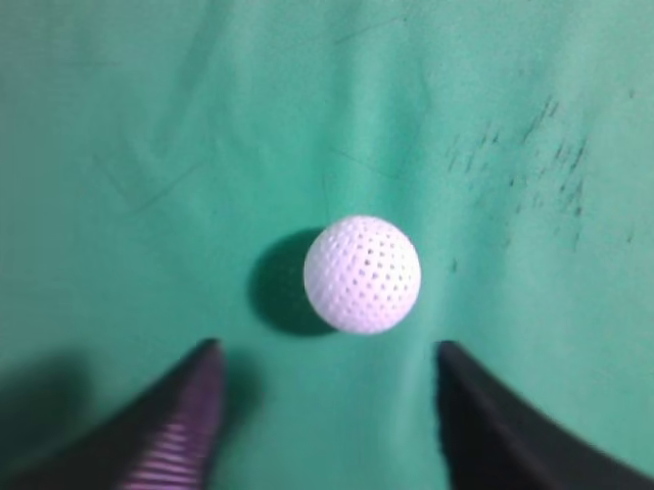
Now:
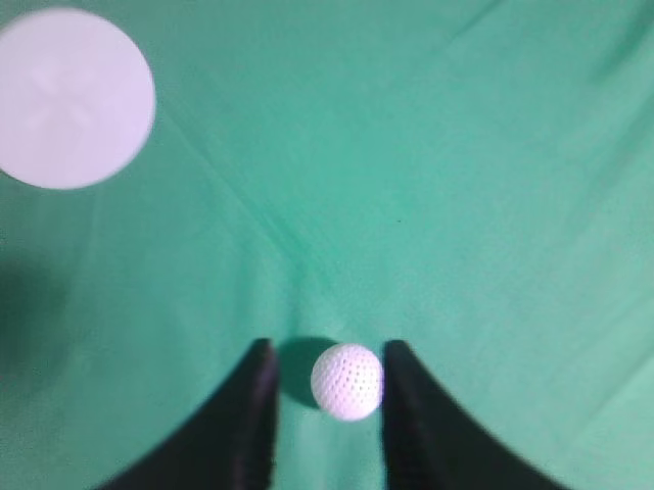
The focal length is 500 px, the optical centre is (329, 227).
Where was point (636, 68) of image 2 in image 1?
out of view
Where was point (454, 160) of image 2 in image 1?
out of view
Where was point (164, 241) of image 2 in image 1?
out of view
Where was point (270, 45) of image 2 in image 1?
out of view
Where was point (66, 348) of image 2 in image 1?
out of view
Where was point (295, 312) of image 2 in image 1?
out of view
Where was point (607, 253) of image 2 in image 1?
out of view
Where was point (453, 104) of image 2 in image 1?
out of view
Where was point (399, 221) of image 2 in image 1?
out of view
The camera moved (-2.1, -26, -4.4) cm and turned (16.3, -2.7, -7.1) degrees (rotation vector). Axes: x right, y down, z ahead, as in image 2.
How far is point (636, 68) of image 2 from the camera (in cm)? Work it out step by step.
In image 1: out of view, so can't triangulate
Depth ≈ 34.1 cm
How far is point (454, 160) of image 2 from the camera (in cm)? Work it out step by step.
In image 1: out of view, so can't triangulate
Depth ≈ 33.3 cm
